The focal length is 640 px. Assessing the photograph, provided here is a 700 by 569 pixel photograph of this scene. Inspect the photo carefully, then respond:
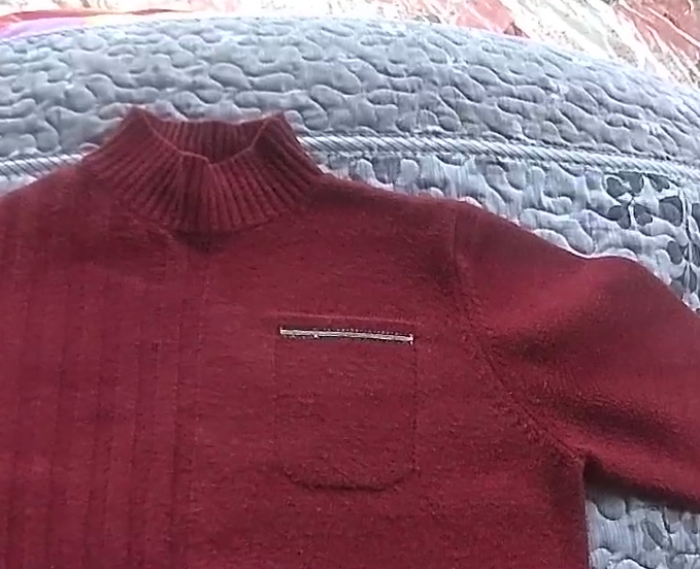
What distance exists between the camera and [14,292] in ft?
1.251

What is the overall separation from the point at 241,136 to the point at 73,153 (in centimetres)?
12.6

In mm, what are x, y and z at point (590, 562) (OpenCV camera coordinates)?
(159, 170, 359)

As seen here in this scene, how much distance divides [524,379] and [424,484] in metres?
0.099

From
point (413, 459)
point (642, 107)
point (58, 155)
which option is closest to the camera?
point (413, 459)

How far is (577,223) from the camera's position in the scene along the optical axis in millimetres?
468

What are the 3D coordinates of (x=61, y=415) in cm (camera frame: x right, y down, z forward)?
(-17.4, 7.5, 34.9)

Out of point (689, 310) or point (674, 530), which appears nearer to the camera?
point (674, 530)

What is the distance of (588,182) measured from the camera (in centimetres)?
47.8

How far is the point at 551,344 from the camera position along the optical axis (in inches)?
16.32

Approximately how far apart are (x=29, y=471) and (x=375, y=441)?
210mm

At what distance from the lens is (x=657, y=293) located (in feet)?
1.462

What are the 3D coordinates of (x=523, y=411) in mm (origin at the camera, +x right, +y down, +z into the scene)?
(113, 79, 394)

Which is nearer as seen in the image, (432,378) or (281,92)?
(432,378)

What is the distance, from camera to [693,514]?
392 millimetres

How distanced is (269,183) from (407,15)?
631mm

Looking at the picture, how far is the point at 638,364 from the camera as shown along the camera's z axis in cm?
42.2

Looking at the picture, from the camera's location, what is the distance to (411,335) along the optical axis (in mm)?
410

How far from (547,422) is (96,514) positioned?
0.940 ft

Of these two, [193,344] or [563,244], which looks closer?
[193,344]

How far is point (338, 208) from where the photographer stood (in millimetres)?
438

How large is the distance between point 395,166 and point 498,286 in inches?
4.50

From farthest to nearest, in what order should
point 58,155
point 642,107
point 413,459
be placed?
point 642,107 > point 58,155 > point 413,459
